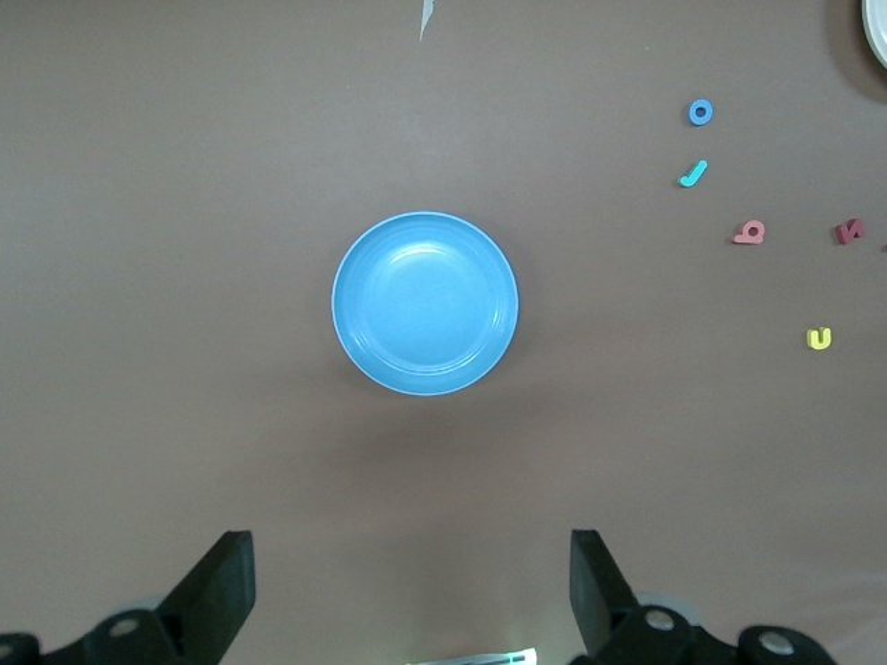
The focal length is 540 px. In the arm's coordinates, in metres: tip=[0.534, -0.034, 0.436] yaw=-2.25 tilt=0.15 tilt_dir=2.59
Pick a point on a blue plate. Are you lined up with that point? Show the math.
Blue plate: at (426, 301)
Where the gripper would land: (430, 303)
Offset right in the picture ≈ -0.005 m
Offset up in the picture ≈ 0.003 m
Picture right, in the arm's axes = (cos(yaw), sin(yaw)) = (cos(-2.25), sin(-2.25)) = (-0.628, -0.778)
Picture up, in the arm's axes = (-sin(yaw), cos(yaw)) = (0.778, -0.628)
Move = offset right × picture right + offset up × picture up = -0.005 × (-0.628, -0.778) + 0.003 × (0.778, -0.628) = (0.005, 0.002) m
Target = tip + move = (0.534, -0.034) + (0.005, 0.002) = (0.539, -0.032) m
Distance to move = √(0.005² + 0.002²) = 0.005 m
Lined up (within 0.02 m)? 0.005 < 0.02, so yes
